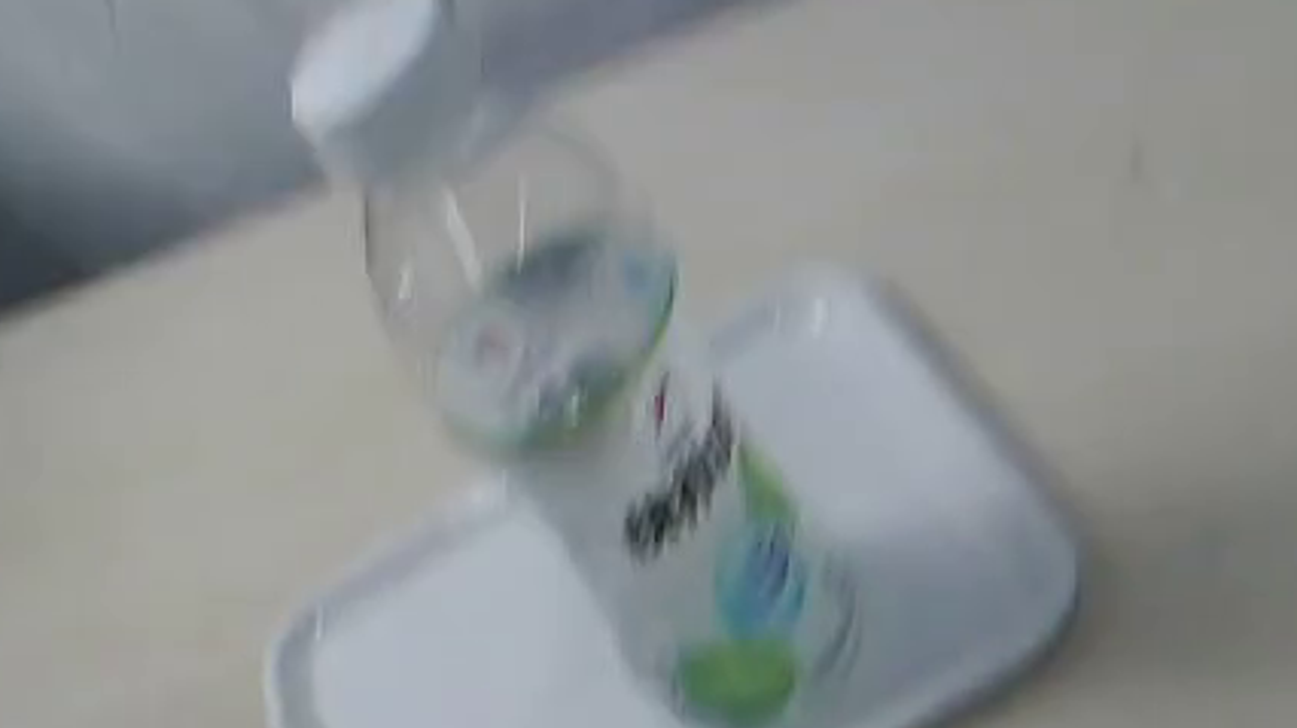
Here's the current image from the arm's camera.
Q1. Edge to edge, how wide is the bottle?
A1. roughly 2.4 inches

